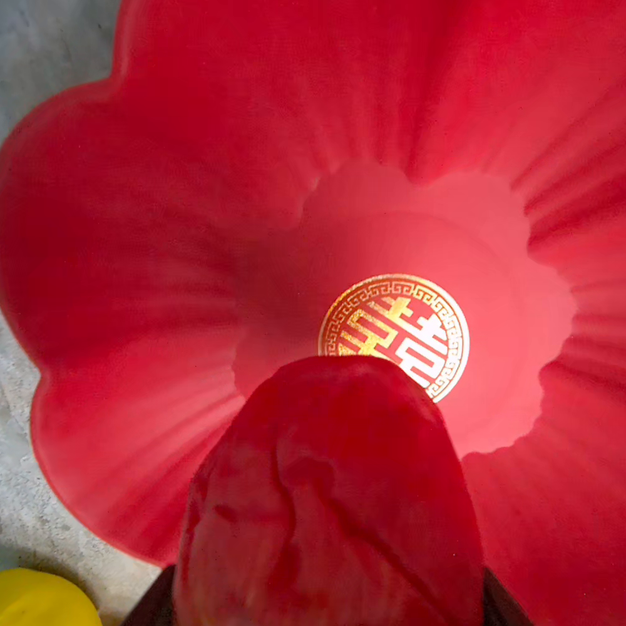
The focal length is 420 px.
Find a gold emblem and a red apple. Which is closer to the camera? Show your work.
Gold emblem: at (393, 334), depth ≈ 16.9 cm
Red apple: at (332, 529), depth ≈ 7.0 cm
Depths: 7.0 < 16.9
Closer to the camera: red apple
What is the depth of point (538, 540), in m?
0.176
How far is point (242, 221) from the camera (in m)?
0.149
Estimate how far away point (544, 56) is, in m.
0.106
